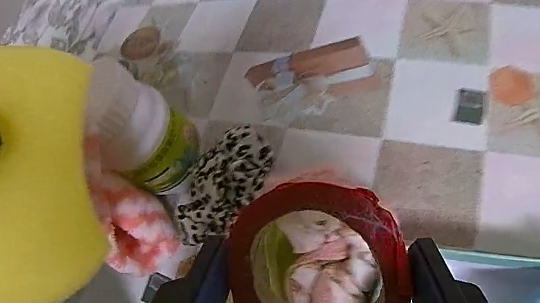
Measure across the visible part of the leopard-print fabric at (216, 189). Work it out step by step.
Real size ≈ 7.8 cm
Edge pixels: (183, 233), (260, 135)
Apparent size = √((260 − 183)² + (233 − 135)²) = 125 px
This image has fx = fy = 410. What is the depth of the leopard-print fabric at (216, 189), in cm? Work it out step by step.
Depth = focal length × real size ÷ apparent size = 410 × 7.8 ÷ 125 = 25.6 cm
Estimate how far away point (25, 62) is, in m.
0.105
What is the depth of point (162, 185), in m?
0.255
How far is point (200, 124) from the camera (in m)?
0.299
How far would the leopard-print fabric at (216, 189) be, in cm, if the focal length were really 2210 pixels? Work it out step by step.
Depth = focal length × real size ÷ apparent size = 2210 × 7.8 ÷ 125 = 137.9 cm
